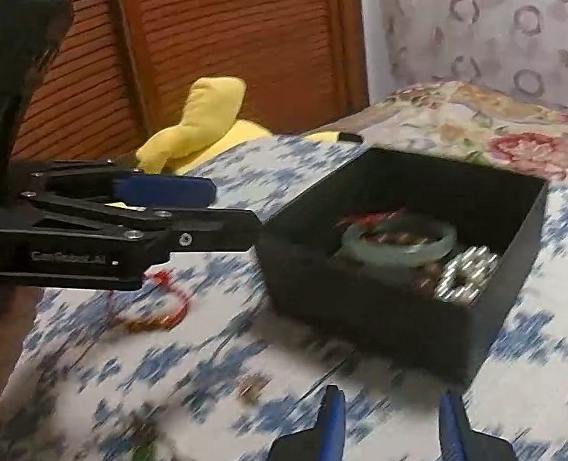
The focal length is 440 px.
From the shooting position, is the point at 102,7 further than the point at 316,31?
No

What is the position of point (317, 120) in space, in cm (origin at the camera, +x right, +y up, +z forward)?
(9.7, 35.9, 140.8)

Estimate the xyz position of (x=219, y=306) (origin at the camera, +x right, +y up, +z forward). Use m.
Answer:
(-0.043, -0.049, 0.287)

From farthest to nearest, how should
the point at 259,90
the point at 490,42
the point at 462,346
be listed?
1. the point at 490,42
2. the point at 259,90
3. the point at 462,346

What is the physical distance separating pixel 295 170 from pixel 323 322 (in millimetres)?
236

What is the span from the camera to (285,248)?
22.1cm

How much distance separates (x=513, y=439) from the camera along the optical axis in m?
0.16

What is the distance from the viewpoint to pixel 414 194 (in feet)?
0.98

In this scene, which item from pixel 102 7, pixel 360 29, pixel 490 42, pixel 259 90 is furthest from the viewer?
pixel 360 29

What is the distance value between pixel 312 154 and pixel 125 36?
66.2 cm

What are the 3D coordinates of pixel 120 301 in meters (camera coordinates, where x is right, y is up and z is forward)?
(-0.127, -0.049, 0.322)

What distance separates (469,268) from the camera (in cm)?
23.9

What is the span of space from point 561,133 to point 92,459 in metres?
1.34

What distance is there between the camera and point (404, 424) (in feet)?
0.59

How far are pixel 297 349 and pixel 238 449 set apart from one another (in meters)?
0.07

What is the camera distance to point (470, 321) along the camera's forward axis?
0.16m

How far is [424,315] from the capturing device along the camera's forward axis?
175 millimetres

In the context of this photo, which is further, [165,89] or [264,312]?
[165,89]

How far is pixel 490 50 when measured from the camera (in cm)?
188.0

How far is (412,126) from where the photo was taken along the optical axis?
1200 mm

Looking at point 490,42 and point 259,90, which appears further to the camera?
point 490,42

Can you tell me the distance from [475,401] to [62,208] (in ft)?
0.64

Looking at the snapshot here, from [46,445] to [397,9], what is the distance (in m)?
2.40
